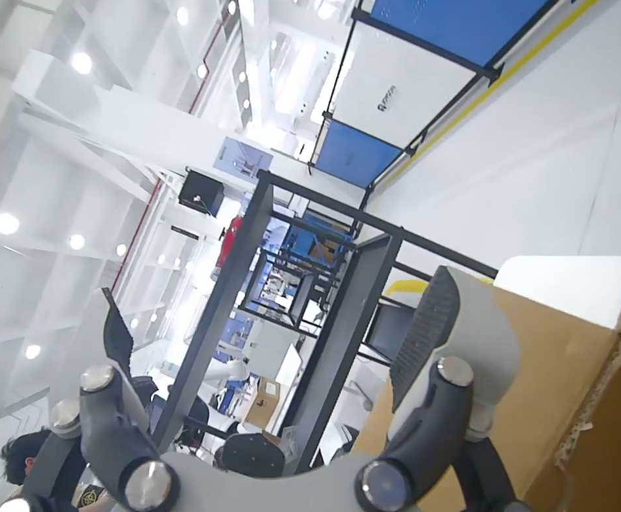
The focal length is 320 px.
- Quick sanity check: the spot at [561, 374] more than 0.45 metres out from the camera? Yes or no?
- No.
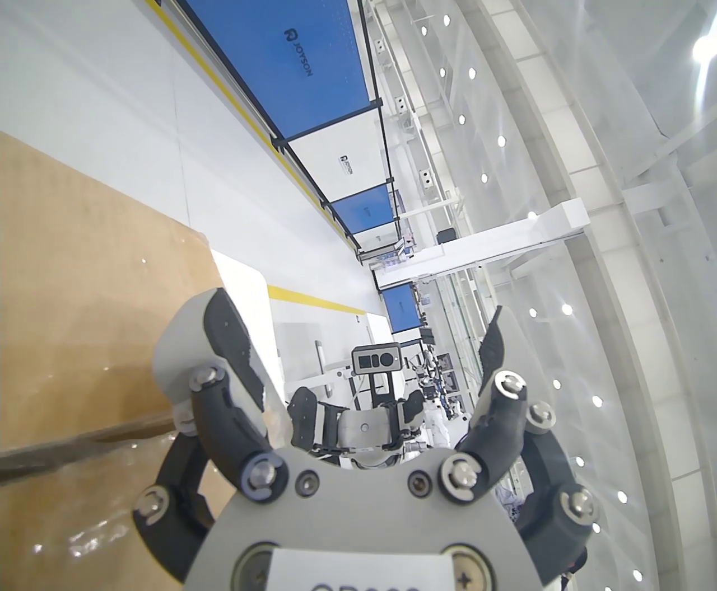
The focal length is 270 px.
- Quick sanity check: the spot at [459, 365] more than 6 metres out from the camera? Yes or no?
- Yes.
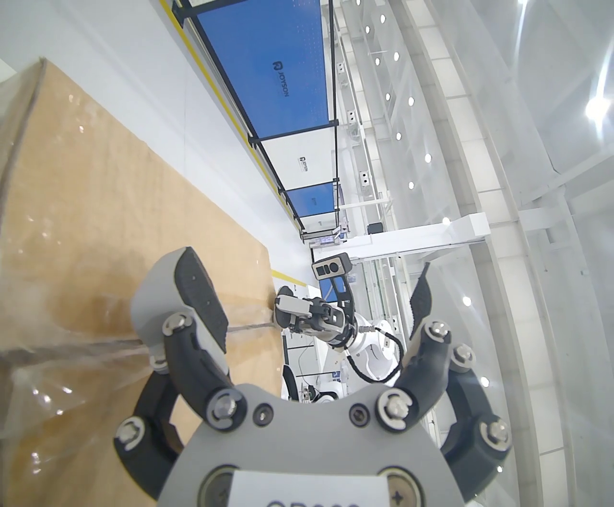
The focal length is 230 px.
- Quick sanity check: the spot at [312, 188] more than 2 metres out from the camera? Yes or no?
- Yes.
